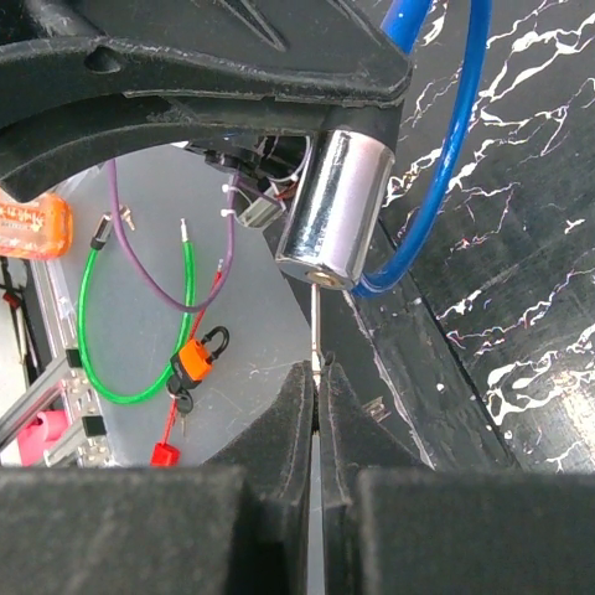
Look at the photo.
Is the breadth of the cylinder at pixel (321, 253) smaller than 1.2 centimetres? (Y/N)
N

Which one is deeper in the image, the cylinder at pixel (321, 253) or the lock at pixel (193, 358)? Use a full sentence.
Between the lock at pixel (193, 358) and the cylinder at pixel (321, 253), the more distant from the lens is the lock.

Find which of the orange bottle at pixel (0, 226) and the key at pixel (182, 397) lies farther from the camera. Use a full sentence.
Between the key at pixel (182, 397) and the orange bottle at pixel (0, 226), the one that lies farther from the camera is the orange bottle.

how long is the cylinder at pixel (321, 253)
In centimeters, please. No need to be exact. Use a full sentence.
Measured along its longest side, the cylinder at pixel (321, 253) is about 4 centimetres.

